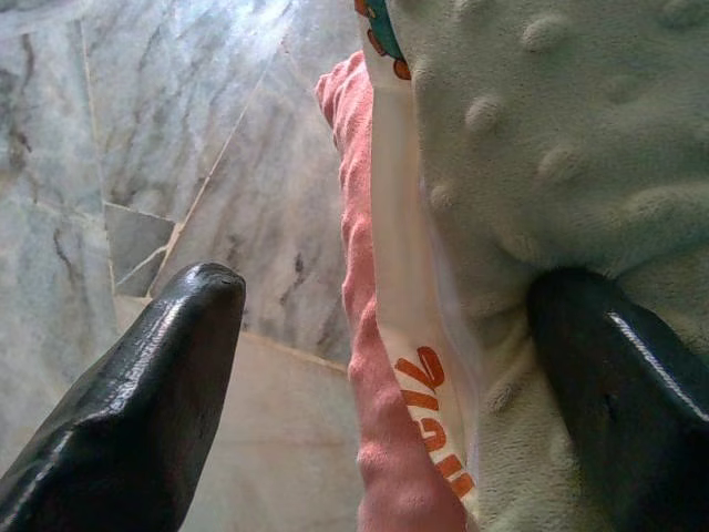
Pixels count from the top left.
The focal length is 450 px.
Input: What is the Euclidean distance between the surface at [659, 226] and the surface at [71, 371]? Reply in plain English.
Output: Around 57.3 cm, point to point.
Input: Along the viewing direction, how far away is the surface at [660, 114]? Reply in plain English.
Output: Its depth is about 8.0 cm.
Input: Please report the distance between the lens and the surface at [659, 226]. Reply in plain English.
Output: The surface at [659, 226] sits about 7.8 cm away.
Input: Along the camera's depth axis, how much farther is the surface at [281, 314] than the surface at [381, 308]? Reply in plain English.
Output: 37.7 cm.
Input: How far does the camera sit from the surface at [325, 315]? Reply in plain English.
Output: Looks like 50.2 cm.
